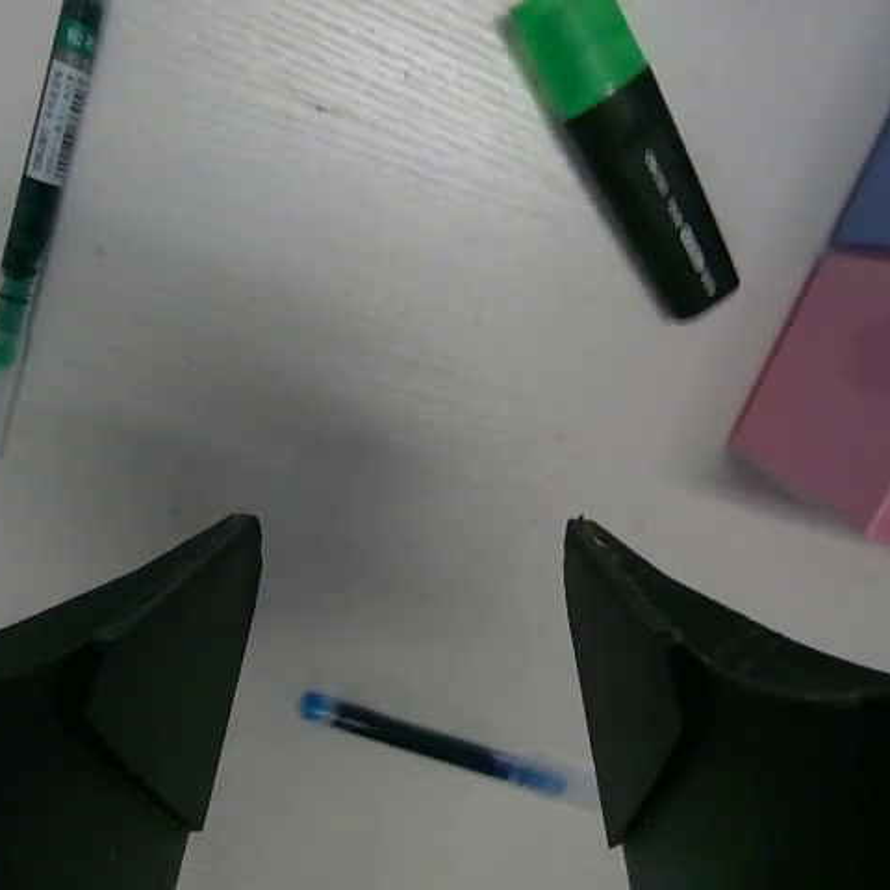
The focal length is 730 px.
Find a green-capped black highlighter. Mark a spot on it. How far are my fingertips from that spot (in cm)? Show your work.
Where the fingertips would meet: pixel (408, 534), depth ≈ 14.9 cm
Green-capped black highlighter: pixel (590, 65), depth ≈ 19.1 cm
Ahead = object depth - fingertip depth = 19.1 - 14.9 = 4.2 cm
Right of the fingertips ≈ 4.6 cm
Down from the fingertips ≈ -11.9 cm
Distance = √(ahead² + right² + down²) = √(4.2² + 4.6² + (-11.9)²) = 13.4 cm
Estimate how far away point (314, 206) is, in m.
0.209
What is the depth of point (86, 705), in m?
0.078
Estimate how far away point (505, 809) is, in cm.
29.8
